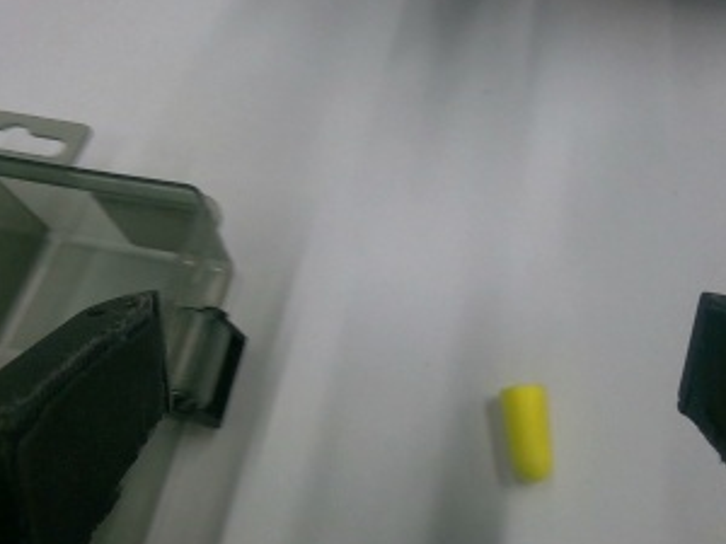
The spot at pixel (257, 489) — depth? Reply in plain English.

Looks like 14.3 cm.

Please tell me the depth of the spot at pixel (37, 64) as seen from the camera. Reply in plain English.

21.2 cm.

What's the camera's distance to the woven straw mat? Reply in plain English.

This photo doesn't show any woven straw mat.

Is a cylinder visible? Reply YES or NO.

YES

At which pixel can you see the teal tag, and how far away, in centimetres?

The camera can't see the teal tag from here.

